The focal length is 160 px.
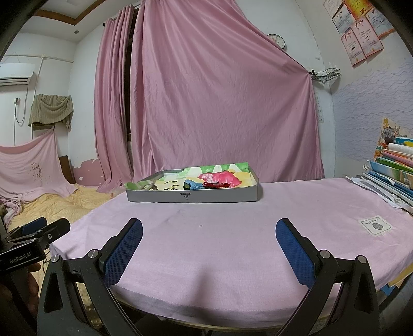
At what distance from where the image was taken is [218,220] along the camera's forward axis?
0.281 meters

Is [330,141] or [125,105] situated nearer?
[330,141]

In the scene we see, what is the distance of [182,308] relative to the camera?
111mm

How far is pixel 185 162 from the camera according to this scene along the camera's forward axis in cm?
120.8

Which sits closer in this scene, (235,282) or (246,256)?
(235,282)

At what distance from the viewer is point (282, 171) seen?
1.088 m

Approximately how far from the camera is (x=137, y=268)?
0.164 metres

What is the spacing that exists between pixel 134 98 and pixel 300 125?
1.384 meters

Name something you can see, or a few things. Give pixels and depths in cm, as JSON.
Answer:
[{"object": "shallow grey tray", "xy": [192, 197], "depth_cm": 35.9}, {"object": "pink tablecloth", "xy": [233, 232], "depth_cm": 23.8}]

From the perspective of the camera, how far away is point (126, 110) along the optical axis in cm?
140.4

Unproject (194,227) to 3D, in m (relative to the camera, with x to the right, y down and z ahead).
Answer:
(-0.024, 0.092, 0.265)

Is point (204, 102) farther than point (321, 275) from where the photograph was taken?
Yes

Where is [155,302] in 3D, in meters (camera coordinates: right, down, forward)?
(-0.054, 0.131, 0.116)

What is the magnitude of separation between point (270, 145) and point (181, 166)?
0.699 m

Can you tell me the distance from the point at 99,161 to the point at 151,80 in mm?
1250

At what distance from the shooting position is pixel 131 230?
9.0 centimetres

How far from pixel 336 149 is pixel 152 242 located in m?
1.519

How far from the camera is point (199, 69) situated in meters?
1.099
